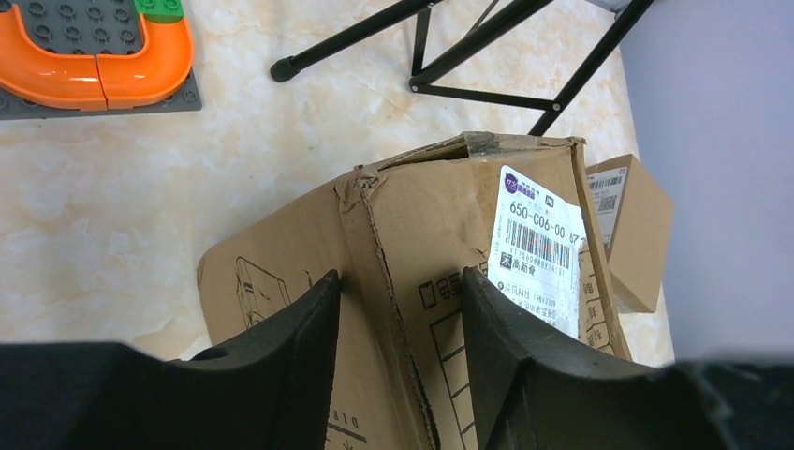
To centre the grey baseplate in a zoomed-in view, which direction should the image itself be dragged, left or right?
right
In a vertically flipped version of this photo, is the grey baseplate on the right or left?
left
